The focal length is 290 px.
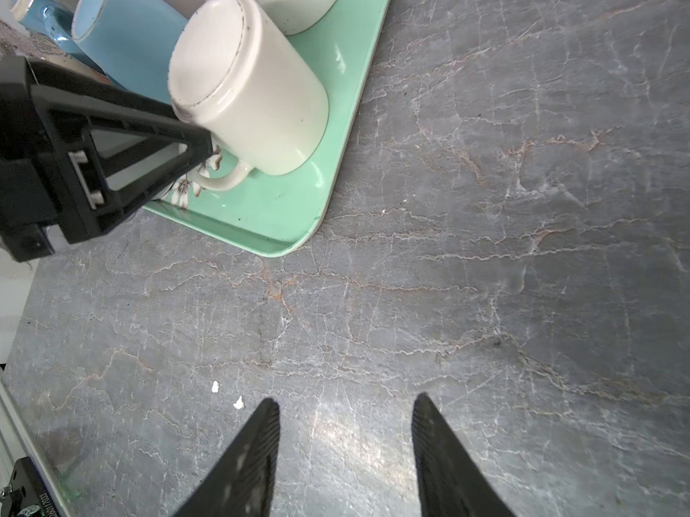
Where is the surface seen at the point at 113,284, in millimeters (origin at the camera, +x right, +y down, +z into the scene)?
(-278, 29, 351)

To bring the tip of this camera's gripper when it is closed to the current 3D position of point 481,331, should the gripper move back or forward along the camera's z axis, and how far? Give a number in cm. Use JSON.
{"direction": "forward", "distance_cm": 6.6}

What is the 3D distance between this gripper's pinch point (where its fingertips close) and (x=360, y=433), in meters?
0.106

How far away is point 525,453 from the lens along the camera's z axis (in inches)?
5.76

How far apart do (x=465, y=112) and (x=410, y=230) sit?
0.077 meters

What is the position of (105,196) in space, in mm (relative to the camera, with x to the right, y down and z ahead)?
(-130, -32, 157)

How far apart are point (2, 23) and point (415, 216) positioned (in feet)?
2.150

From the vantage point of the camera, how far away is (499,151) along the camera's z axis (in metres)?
0.169

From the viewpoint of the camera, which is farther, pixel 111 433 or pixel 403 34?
pixel 111 433

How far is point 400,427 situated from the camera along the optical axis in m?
0.175

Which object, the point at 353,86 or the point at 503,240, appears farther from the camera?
the point at 353,86

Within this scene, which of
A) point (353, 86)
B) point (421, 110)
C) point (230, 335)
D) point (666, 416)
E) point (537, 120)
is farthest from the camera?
point (230, 335)

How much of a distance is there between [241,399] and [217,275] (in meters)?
0.102

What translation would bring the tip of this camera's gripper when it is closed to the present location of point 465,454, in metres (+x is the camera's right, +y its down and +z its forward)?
(0.028, -0.007, -0.030)

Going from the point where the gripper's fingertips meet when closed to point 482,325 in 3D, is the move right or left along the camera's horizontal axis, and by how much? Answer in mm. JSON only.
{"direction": "right", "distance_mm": 77}

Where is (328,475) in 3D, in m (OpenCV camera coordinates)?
(-0.010, 0.130, 0.192)

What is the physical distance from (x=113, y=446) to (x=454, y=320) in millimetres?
361

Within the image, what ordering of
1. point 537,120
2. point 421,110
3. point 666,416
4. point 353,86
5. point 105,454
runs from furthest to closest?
1. point 105,454
2. point 353,86
3. point 421,110
4. point 537,120
5. point 666,416

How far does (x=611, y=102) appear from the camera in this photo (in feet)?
0.483

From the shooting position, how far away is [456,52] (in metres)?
0.188

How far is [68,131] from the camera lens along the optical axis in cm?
13.4

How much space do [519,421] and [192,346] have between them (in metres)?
0.255

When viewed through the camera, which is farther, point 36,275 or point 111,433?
point 36,275

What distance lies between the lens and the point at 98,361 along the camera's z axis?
342 mm

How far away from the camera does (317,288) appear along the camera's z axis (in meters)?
0.215

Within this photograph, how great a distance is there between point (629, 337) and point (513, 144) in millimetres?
104

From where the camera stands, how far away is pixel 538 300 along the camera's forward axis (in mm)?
151
